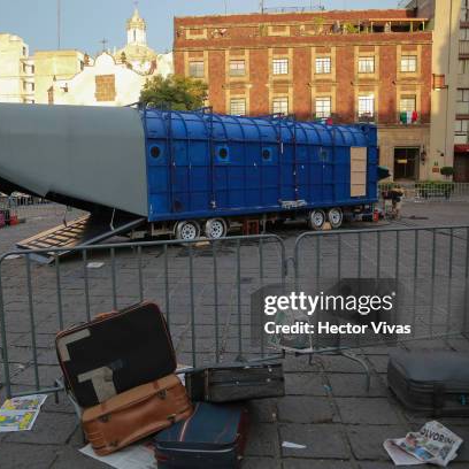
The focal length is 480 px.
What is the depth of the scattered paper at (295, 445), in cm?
304.3
